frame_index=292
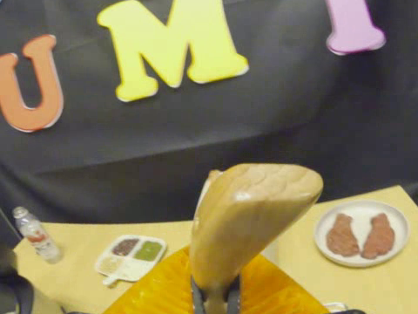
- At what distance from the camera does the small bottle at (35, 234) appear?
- Estimated at 57.8 cm.
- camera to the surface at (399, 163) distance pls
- I'd say 70.9 cm.
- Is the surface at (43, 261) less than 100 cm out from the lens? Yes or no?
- yes
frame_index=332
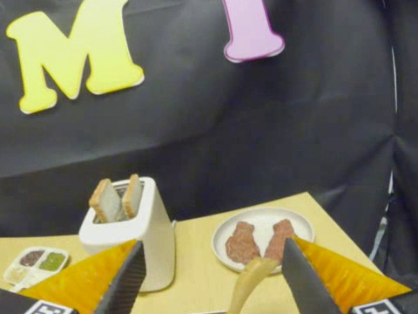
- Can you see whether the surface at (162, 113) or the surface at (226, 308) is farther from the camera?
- The surface at (162, 113), I'd say.
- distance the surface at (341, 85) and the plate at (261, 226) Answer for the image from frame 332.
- Looks like 51.4 cm.
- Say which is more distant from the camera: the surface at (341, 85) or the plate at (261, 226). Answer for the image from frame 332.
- The surface at (341, 85) is the more distant one.
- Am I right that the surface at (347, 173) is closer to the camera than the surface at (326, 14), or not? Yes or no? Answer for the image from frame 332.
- no
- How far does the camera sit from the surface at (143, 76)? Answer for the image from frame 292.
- 70.0 cm or so.
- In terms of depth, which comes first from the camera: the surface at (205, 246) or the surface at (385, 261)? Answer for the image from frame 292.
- Should be the surface at (205, 246).
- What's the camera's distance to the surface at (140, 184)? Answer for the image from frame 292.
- Somewhere near 80.5 cm.
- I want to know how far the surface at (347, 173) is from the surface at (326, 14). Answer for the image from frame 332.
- About 55.7 cm apart.
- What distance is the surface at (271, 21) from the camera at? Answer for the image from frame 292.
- Approximately 61.5 cm.
